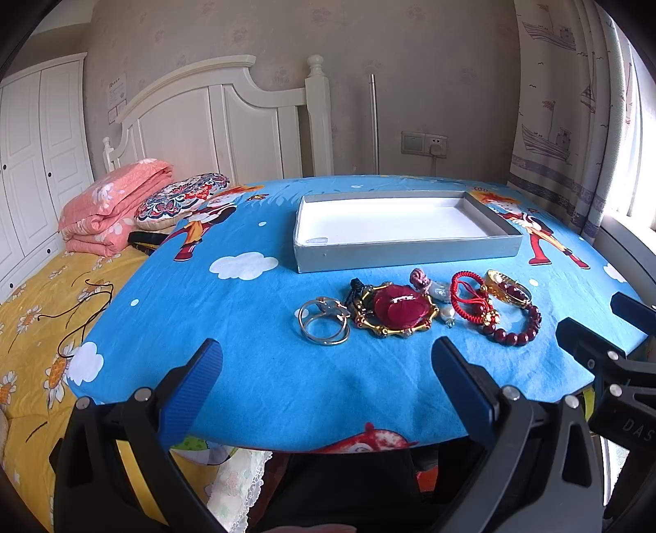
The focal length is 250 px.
How far from the camera would you say the surface at (402, 241) is? Report lengths in cm.
25.3 centimetres.

What's the camera's distance to the surface at (458, 121)? Report lengths in cm.
72.2 centimetres.

Which is further off, the surface at (194, 289) or the surface at (212, 80)?
The surface at (212, 80).

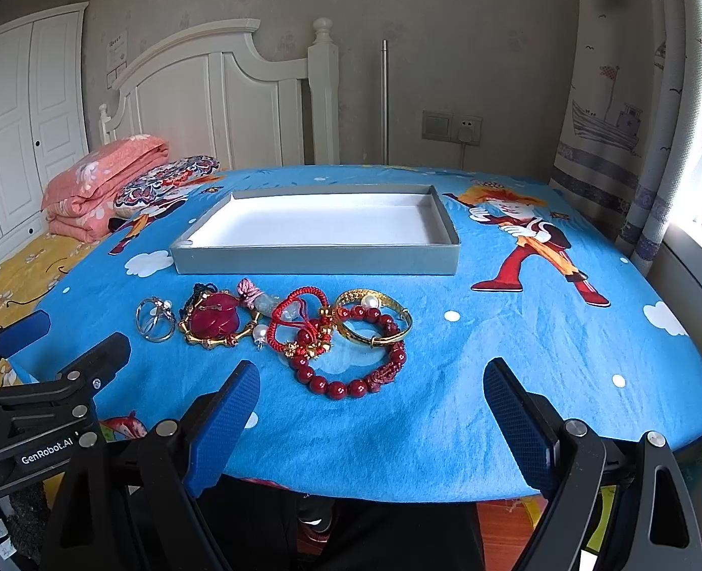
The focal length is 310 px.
How far from the camera would you say the surface at (155, 279) is? Report lengths in cm.
30.2 centimetres.

What's the camera's distance to the surface at (277, 402)? Report lengths in cm.
18.0 centimetres.

Which is further off, the surface at (313, 383) or the surface at (477, 428)?
The surface at (313, 383).

